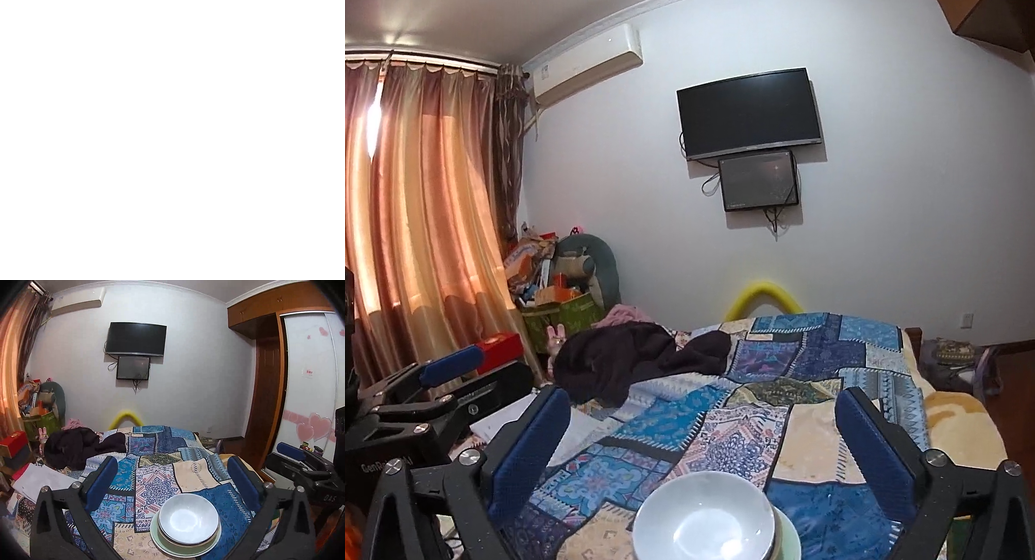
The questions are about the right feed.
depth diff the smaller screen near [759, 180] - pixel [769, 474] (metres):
1.09
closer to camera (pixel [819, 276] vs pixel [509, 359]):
pixel [509, 359]
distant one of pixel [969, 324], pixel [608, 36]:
pixel [608, 36]
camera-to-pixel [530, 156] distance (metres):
1.98
